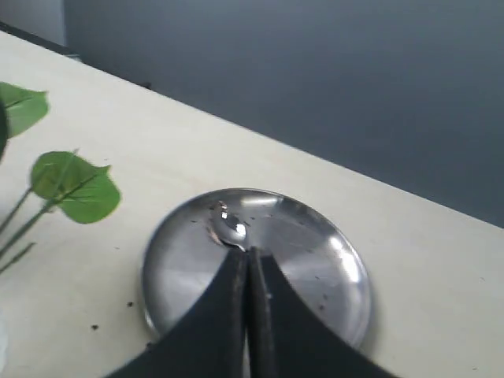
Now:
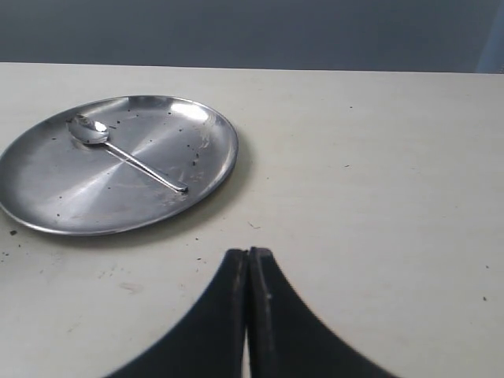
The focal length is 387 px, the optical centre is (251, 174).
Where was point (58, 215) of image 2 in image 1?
hidden
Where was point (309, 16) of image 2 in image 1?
[443, 124]
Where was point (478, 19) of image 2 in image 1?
out of view
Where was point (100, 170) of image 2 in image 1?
hidden
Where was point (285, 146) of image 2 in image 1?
[412, 311]
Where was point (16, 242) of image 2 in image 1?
hidden
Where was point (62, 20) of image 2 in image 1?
[201, 46]
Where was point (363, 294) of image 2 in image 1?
out of view
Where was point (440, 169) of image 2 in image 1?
out of view
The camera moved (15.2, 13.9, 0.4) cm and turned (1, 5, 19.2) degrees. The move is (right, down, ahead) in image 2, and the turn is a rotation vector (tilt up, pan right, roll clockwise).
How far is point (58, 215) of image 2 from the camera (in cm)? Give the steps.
Same point in image 1: hidden, so can't triangulate
Depth by eye ≈ 37.5 cm
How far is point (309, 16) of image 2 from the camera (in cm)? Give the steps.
Same point in image 1: (443, 124)
Lens distortion: small
Corrected for the turn = (443, 124) rotated by (-1, -5, -19.2) degrees = (378, 80)
Parallax in x = 378 - 309 = 69 px
Pixels from centre = 378 - 251 = 127 px
Depth = (focal length × move right - pixels from centre × move ahead) / parallax = (387 × 15.2 - 127 × 0.4) / 69 = (5882.4 - 50.8) / 69 = 5831.6 / 69 = 84.5 cm
